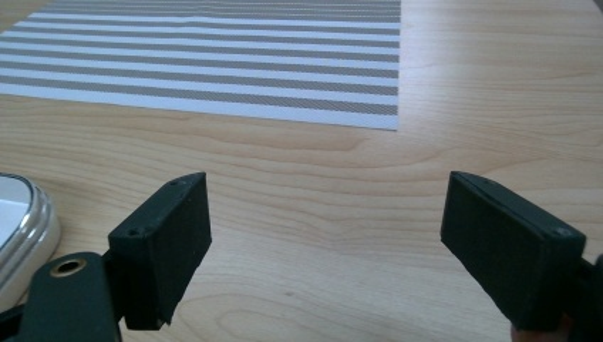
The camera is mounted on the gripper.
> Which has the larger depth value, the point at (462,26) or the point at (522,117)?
the point at (462,26)
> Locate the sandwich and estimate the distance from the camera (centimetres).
I'd need a view that shows the sandwich, and this one doesn't.
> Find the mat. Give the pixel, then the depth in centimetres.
(215,60), 28.6 centimetres
